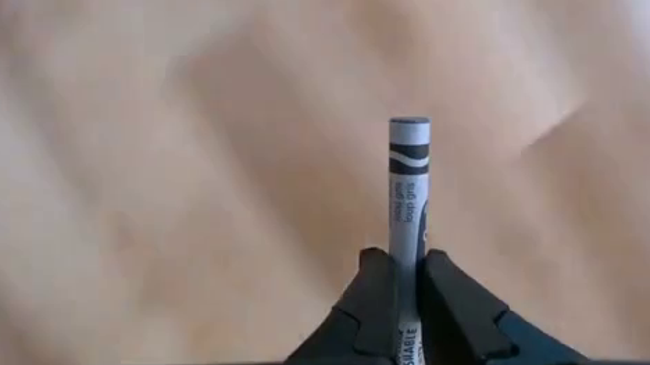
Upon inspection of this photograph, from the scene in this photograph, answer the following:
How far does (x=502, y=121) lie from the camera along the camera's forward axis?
18.3 centimetres

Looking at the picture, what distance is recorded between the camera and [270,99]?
0.578 feet

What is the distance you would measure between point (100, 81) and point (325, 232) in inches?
3.87

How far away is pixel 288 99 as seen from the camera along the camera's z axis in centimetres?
17.7

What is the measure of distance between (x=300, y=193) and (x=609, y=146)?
0.449ft

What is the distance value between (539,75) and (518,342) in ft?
0.509

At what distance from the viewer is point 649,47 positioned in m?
0.188

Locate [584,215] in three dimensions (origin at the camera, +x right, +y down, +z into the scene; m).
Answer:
(0.114, 0.015, 0.186)

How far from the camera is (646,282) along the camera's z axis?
0.619ft

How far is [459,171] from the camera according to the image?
0.182 meters

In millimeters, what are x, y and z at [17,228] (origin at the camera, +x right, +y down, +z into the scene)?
(-108, 16, 169)

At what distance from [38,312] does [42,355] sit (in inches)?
0.62

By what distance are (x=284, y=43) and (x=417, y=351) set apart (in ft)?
0.418

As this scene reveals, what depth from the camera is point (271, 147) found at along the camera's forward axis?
0.176 meters

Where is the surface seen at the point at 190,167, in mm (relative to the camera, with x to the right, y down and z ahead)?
(-49, -6, 174)

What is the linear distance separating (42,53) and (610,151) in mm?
228

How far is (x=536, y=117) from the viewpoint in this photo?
0.184 meters

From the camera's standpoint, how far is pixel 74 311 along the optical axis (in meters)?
0.171
